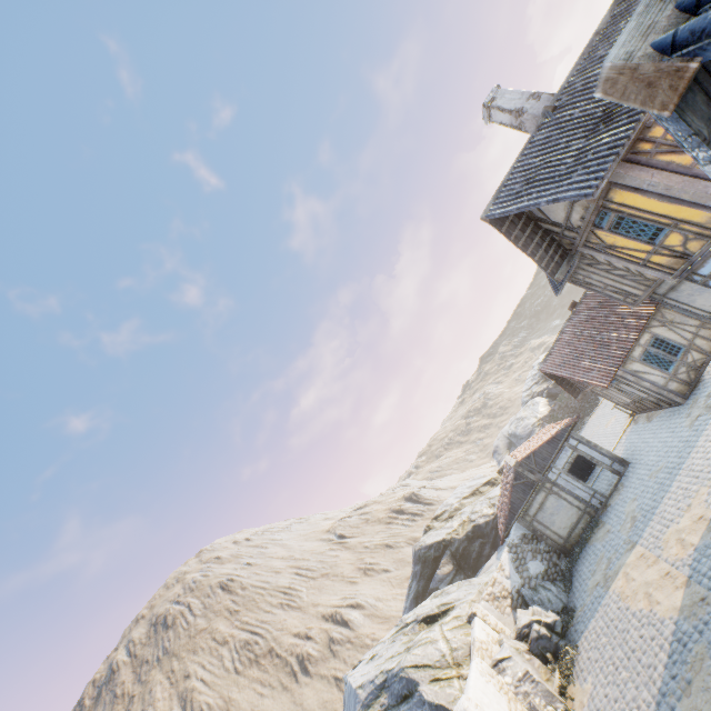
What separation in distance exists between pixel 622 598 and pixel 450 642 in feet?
23.8

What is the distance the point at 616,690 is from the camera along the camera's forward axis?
33.2ft

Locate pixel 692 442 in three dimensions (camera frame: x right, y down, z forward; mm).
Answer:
(13145, 3400, 13859)

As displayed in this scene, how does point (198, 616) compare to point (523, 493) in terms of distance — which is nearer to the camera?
point (523, 493)

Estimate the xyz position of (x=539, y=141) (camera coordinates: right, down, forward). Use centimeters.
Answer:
(611, -711, 1181)

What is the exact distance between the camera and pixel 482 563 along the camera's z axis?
28.8 metres

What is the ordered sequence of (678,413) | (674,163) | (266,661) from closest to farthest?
(674,163), (678,413), (266,661)

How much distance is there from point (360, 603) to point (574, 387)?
39024 mm

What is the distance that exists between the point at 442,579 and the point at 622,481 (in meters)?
16.8

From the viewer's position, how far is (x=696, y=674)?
26.4 feet

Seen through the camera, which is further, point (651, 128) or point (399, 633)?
point (399, 633)

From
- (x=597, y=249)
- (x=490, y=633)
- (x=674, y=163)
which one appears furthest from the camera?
(x=490, y=633)

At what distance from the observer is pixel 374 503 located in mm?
72625

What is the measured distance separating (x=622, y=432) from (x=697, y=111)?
2616 cm

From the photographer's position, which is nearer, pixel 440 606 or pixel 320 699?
pixel 440 606

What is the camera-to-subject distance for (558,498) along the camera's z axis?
62.7 ft

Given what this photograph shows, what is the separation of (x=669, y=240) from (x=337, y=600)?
54166 mm

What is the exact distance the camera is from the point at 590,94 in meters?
11.0

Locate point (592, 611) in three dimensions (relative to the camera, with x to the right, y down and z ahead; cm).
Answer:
(912, 985, 1367)

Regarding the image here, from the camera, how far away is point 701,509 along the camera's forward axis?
438 inches

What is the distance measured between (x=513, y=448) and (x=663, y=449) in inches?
1030

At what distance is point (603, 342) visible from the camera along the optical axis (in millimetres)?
18922

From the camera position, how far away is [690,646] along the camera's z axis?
863 centimetres
